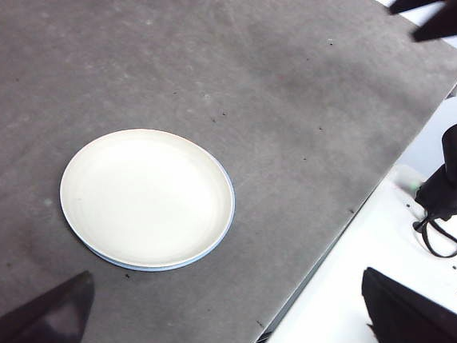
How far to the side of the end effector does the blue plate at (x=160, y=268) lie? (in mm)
79 mm to the left
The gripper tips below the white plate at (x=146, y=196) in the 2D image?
yes
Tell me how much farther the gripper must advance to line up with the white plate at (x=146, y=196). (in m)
0.33 m
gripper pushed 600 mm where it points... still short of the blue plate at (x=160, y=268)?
no
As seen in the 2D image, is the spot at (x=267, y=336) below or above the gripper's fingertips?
below
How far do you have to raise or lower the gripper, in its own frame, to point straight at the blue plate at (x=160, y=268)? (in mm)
155 mm down
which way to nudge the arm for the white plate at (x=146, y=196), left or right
left
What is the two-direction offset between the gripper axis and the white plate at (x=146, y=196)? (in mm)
109 mm to the left and 98 mm down
